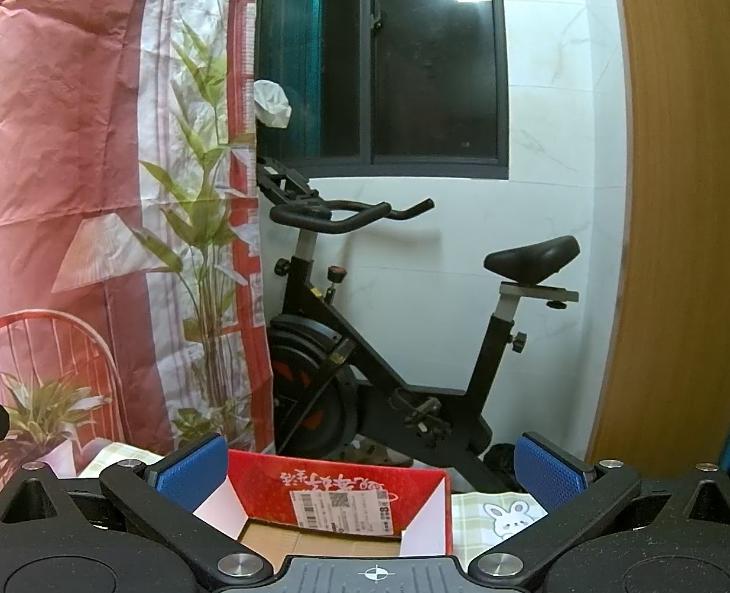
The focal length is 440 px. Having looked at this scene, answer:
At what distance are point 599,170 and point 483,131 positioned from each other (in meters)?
0.438

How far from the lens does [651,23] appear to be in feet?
1.758

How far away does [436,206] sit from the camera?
1384 millimetres

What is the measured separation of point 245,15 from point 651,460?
1.418m

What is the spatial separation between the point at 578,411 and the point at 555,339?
263 mm

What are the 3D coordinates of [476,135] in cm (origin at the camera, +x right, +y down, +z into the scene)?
(37.7, -55.6, 140.7)

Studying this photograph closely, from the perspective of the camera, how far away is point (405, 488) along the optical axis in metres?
0.510

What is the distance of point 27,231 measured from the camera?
1.841ft

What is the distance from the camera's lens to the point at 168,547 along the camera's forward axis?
58mm

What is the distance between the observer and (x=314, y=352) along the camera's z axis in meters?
1.293

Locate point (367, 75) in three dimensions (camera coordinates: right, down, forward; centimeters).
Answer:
(0.6, -82.2, 149.5)

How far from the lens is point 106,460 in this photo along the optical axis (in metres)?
0.681

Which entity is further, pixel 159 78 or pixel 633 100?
pixel 159 78

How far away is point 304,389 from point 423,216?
666 mm

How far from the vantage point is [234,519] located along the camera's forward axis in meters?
0.529

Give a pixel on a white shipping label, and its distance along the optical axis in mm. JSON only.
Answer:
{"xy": [342, 510], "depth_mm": 529}

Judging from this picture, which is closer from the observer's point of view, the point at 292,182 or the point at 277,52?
the point at 292,182

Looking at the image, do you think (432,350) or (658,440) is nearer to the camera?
(658,440)
